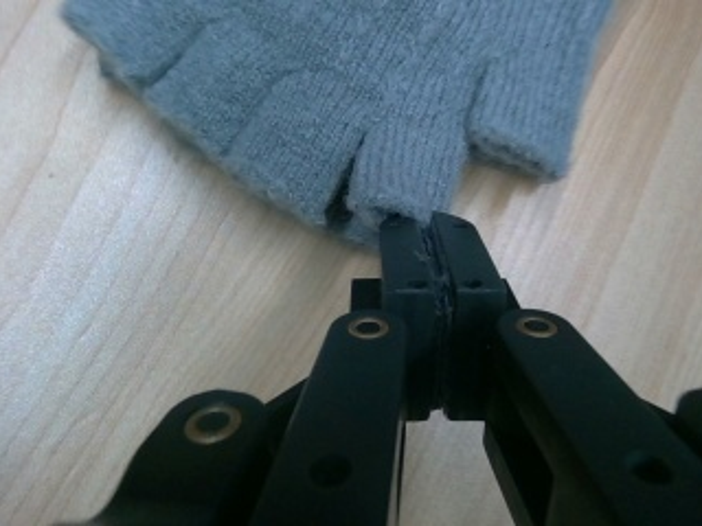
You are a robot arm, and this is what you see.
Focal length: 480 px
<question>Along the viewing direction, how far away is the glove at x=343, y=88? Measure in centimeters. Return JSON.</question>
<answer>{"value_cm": 12.0}</answer>
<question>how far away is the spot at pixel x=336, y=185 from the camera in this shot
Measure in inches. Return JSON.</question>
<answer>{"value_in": 4.1}</answer>
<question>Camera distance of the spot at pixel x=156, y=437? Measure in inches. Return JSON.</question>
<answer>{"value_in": 2.3}</answer>
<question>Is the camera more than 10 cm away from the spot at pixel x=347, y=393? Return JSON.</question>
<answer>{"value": false}</answer>
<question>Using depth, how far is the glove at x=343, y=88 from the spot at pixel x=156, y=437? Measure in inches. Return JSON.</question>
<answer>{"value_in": 3.6}</answer>
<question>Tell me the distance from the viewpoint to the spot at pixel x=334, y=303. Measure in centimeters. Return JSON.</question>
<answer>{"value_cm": 12.1}</answer>
